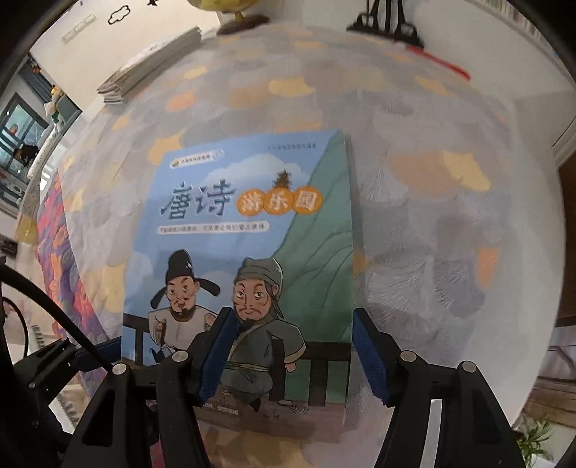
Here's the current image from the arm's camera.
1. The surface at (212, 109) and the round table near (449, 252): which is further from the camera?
the surface at (212, 109)
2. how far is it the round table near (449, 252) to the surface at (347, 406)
4.5 inches
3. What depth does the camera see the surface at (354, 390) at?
4.0 inches
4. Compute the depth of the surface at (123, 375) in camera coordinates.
2.2 inches
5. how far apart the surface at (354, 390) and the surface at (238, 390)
2.6 inches
